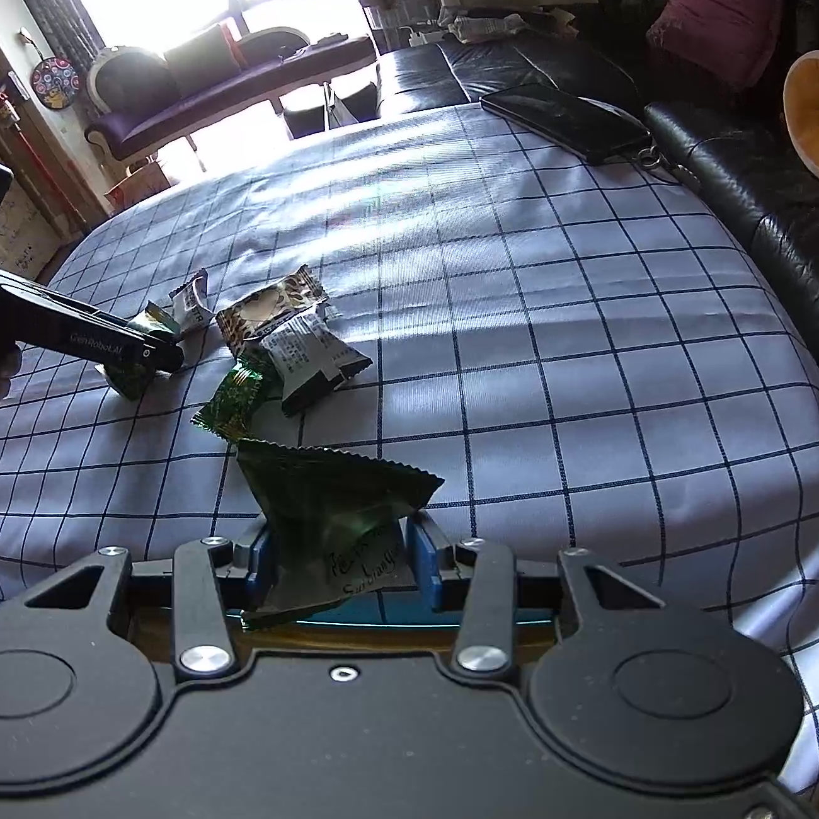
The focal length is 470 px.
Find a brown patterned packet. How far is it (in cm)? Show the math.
Pixel: (245, 319)
Edges: (223, 337), (317, 279)
Span in pixels = sqrt((317 - 223)^2 + (337 - 279)^2) = 110 px
Physical span: about 7.0 cm
Distance from the camera = focal length * physical span / span in pixels = 470 * 7.0 / 110 = 29.9 cm
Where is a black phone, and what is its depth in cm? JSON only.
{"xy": [598, 135], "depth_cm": 29.3}
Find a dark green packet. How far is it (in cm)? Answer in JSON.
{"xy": [332, 507], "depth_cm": 12.6}
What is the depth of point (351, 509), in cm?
12.7
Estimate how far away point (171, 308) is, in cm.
34.9
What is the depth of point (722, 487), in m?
0.16
